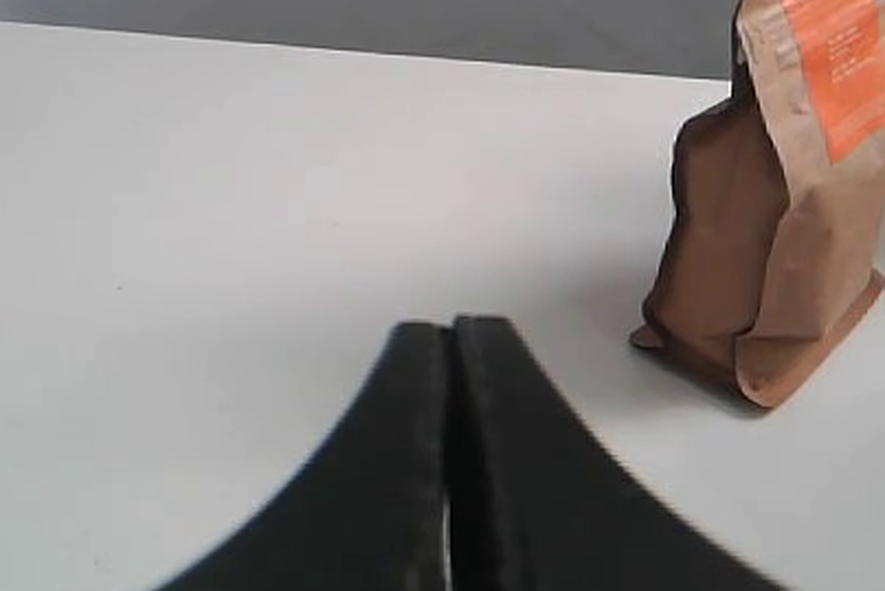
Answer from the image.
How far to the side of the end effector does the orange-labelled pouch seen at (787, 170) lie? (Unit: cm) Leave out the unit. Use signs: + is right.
11
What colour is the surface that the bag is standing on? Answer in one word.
White
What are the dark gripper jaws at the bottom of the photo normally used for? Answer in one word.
Grasping
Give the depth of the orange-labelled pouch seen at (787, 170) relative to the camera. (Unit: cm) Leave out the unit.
36
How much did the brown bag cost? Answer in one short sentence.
The photo doesn't show what the bag cost, so I can't tell.
